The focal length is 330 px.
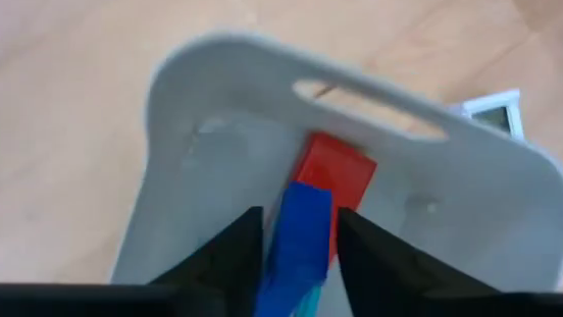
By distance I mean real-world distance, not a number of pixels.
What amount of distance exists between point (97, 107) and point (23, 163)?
1.67 inches

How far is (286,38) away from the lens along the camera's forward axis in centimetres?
17.2

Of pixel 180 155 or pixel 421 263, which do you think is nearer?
pixel 421 263

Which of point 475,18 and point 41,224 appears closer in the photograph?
point 41,224

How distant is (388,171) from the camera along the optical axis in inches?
7.25

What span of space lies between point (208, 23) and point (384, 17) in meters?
0.10

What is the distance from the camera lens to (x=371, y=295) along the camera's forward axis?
0.253 ft

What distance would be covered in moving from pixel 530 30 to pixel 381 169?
128 mm

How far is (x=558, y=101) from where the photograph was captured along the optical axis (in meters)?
0.21

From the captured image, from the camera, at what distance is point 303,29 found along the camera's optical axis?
17.4 cm

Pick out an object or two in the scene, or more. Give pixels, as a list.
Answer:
- tray [183,89]

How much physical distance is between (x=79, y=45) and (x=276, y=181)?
0.379 feet

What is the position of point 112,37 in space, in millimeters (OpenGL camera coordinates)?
(-81, 58, -154)

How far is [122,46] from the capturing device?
155mm

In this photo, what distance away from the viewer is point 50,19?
0.15m

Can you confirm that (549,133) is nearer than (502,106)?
No

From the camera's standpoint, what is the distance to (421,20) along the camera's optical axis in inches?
7.42

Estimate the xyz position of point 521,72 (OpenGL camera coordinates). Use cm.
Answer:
(14.4, 5.2, -20.4)
